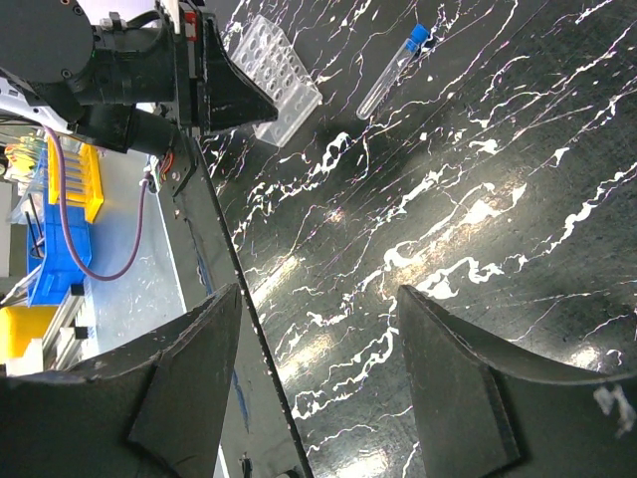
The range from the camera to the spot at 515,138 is 265 mm.
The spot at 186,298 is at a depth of 538 mm.
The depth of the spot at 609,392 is 43 mm.
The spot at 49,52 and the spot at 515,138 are 293 mm apart.
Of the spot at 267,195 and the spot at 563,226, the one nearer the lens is the spot at 563,226.
